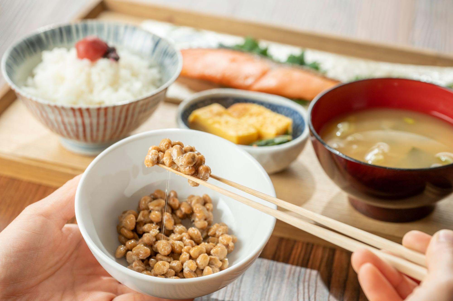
[request] Which is closer to the camera if you compare the pair of wooden chopsticks located at column 341, row 240 and the grilled salmon fillet located at column 253, row 74? Answer in JSON.
[reply] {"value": "pair of wooden chopsticks"}
[request] Compared with the wooden chopstick located at column 317, row 229, is the small blue patterned bowl located at column 267, row 100 closer to the camera? Answer in JSON.
[reply] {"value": false}
[request] What's the depth of the point at column 414, row 53 in this frame, in centimetres? Answer in JSON.
[reply] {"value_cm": 64.7}
